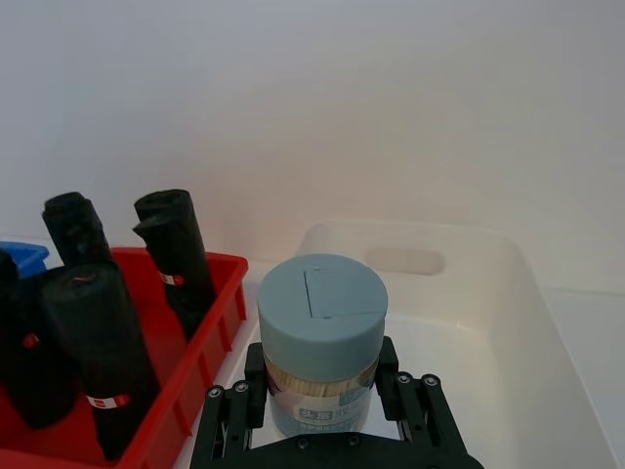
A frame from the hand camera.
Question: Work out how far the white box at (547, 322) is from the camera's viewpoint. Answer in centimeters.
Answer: 26.0

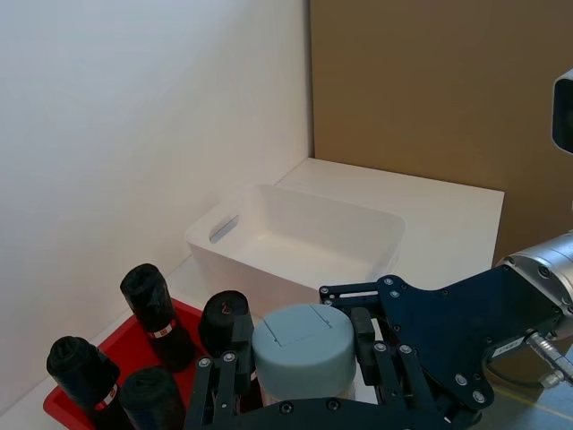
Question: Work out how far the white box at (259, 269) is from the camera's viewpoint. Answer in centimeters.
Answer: 45.5

